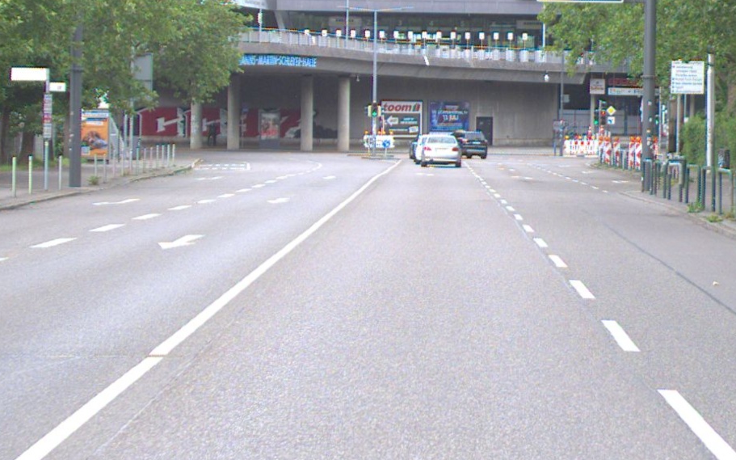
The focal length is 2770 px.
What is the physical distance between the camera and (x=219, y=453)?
1311 centimetres

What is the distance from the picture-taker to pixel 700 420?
15048 mm

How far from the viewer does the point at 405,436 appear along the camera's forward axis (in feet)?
46.4

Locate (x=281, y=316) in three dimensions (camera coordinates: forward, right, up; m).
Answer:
(22.65, -0.70, -0.70)

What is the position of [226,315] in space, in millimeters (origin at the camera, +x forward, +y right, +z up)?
(22651, -1152, -693)

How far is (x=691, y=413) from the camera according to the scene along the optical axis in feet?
50.4

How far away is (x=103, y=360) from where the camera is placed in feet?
60.1

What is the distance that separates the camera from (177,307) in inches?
932

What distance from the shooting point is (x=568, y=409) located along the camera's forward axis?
1548 cm

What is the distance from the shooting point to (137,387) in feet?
54.2

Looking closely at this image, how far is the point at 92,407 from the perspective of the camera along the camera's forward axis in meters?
15.4

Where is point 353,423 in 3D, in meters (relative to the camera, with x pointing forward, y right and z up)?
(14.56, -0.08, -1.01)
